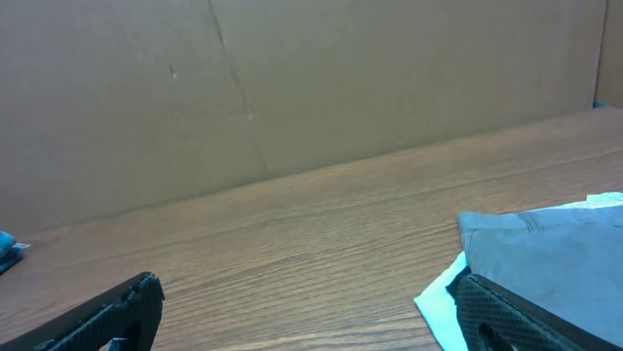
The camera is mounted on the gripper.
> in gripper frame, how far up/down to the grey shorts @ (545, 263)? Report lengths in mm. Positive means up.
-132
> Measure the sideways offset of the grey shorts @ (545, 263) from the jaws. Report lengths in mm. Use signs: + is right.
227
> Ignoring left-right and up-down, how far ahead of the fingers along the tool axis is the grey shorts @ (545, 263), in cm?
16.8
